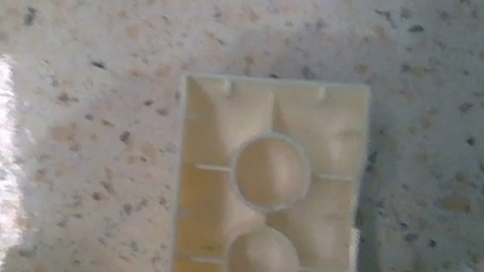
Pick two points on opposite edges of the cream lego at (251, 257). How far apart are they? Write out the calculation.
Physical size ≈ 3.7 cm
Edges: (172, 253), (355, 264)
Size in pixels = √((355 − 172)² + (264 − 253)²) = 183 px
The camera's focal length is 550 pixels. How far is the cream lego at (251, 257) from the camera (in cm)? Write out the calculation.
Depth = focal length × physical size ÷ size in pixels = 550 × 3.7 ÷ 183 = 11.1 cm
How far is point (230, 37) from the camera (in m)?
0.12
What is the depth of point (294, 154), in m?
0.11
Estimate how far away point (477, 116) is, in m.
0.11
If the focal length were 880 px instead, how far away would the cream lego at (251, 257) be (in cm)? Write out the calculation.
Depth = focal length × physical size ÷ size in pixels = 880 × 3.7 ÷ 183 = 17.8 cm
